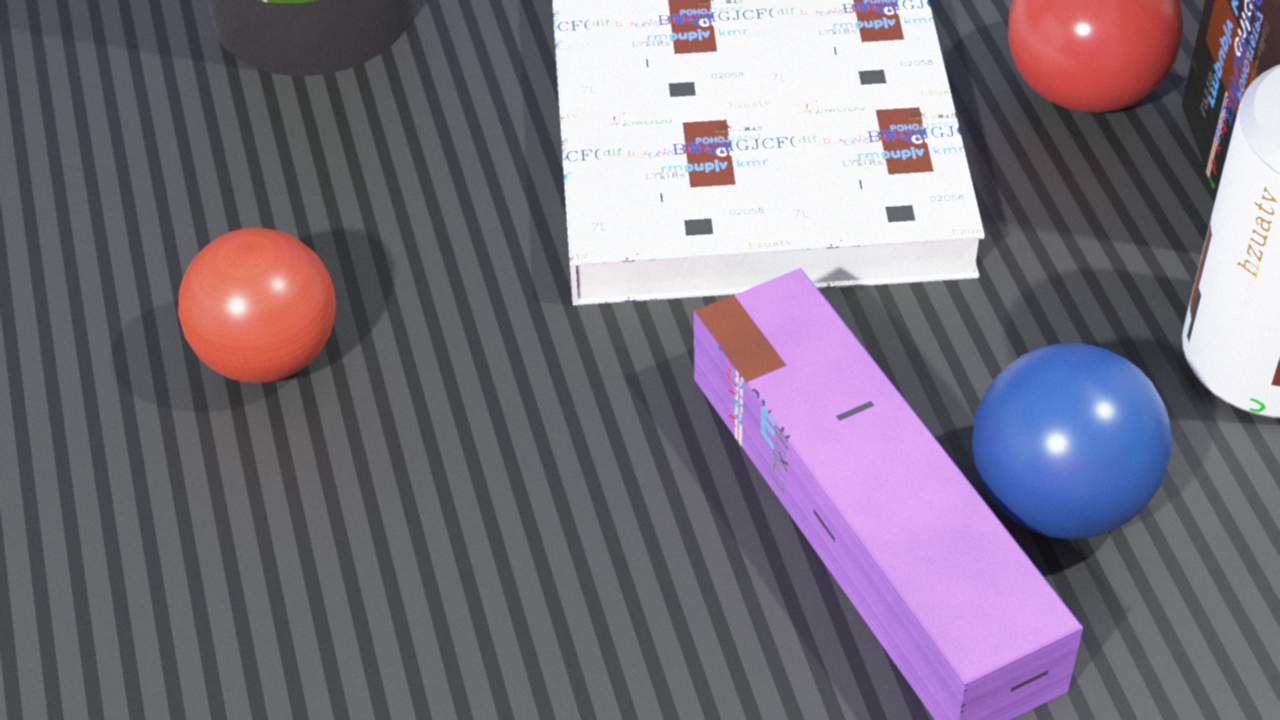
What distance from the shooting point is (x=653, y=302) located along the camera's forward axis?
83.4 centimetres

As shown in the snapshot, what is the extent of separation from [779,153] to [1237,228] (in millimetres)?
190

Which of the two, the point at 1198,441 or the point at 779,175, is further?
the point at 779,175

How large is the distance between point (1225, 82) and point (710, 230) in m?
0.207

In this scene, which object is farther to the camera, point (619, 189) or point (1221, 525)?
point (619, 189)

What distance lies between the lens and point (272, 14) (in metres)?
0.897

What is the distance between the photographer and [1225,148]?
2.773 feet

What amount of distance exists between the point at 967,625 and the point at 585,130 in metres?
0.277

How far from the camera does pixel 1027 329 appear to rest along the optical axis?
32.31 inches

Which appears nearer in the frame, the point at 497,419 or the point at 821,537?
the point at 821,537

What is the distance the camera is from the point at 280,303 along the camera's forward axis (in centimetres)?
77.4

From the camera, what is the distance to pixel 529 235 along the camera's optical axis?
33.80 inches

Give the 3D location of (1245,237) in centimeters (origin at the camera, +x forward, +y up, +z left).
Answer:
(73.6, 4.1, -20.4)

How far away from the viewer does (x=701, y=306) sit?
83.2 centimetres

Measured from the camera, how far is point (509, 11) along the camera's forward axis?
37.24 inches

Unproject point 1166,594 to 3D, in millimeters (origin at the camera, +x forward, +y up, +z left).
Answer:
(742, -80, -179)

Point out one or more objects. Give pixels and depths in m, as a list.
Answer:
- ball (1071, 441): 0.711 m

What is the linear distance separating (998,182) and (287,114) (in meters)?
0.294
